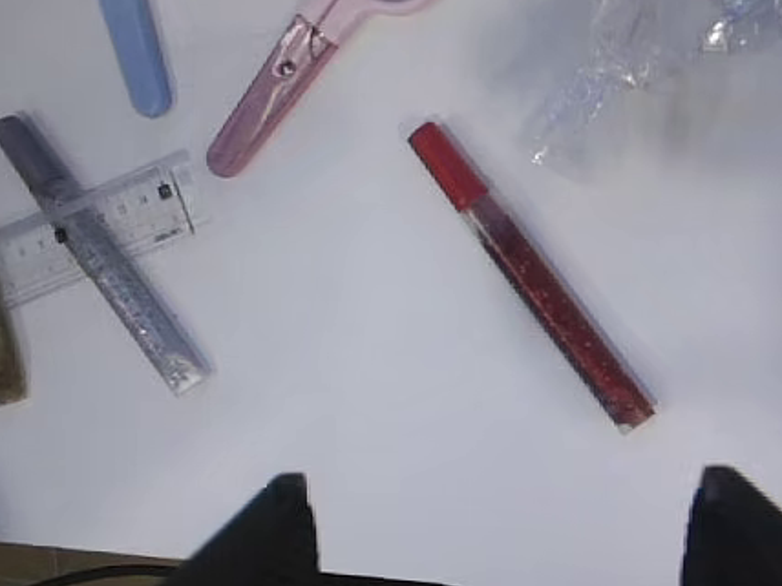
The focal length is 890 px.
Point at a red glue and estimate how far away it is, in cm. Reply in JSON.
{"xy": [528, 278], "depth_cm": 31.6}
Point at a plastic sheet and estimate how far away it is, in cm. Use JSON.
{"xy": [647, 13], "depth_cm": 30.0}
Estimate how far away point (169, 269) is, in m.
0.362
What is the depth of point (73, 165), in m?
0.366
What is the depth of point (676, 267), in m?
0.314
